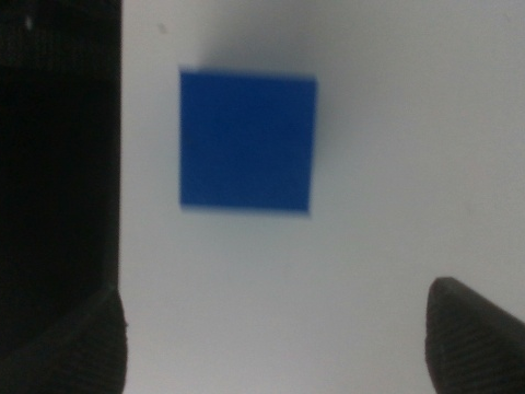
Input: Looking down from my wrist, is the blue cube at pixel 247,113 off to my left?
Output: yes
Input: wrist cam says up or down from the tool axis for the blue cube at pixel 247,113?
Output: up
Input: How far ahead, along the approach direction, is the blue cube at pixel 247,113 from the gripper fingers?
Output: 0.078 metres
